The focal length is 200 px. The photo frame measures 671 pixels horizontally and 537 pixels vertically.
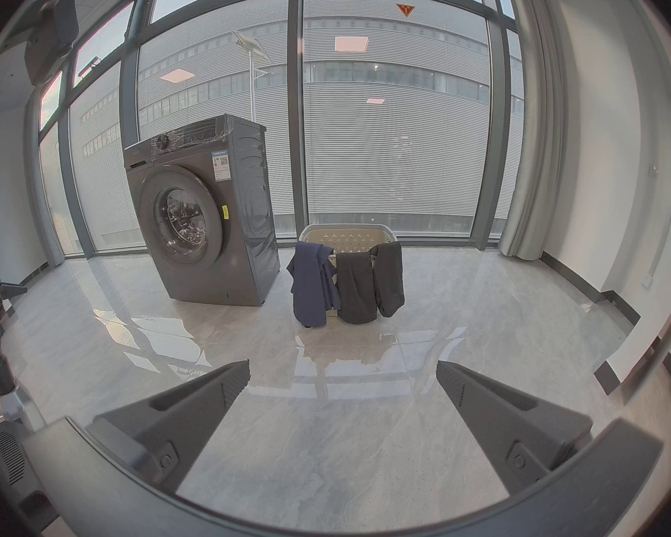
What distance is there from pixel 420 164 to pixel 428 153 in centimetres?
10.5

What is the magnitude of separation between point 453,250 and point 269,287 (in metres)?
1.417

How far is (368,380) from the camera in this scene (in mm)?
627

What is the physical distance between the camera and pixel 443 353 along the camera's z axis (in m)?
0.692

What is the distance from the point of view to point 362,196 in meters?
1.447

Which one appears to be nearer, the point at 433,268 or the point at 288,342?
the point at 288,342

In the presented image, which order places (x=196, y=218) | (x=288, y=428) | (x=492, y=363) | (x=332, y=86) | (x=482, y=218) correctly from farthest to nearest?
(x=482, y=218), (x=332, y=86), (x=196, y=218), (x=492, y=363), (x=288, y=428)

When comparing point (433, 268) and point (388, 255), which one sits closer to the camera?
point (388, 255)

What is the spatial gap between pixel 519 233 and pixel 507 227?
10.7 cm

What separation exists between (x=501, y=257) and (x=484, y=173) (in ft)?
2.317

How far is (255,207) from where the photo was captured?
33.59 inches

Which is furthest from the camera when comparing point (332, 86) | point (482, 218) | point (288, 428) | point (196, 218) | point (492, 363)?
point (482, 218)

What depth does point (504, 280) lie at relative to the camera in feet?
3.599

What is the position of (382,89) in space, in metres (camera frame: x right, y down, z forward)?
(0.314, -1.211, 1.053)

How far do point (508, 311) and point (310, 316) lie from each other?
1013mm

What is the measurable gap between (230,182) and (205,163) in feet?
0.406

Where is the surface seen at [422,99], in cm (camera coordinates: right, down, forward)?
(60.8, -118.2, 107.2)

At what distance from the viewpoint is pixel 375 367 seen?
0.667 m

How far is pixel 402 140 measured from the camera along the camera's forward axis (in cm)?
123.1

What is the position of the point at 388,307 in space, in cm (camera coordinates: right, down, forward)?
(19.9, 14.8, 74.1)

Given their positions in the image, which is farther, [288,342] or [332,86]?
[332,86]

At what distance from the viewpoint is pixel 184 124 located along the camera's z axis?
1.093 metres

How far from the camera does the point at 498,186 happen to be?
3.953 feet
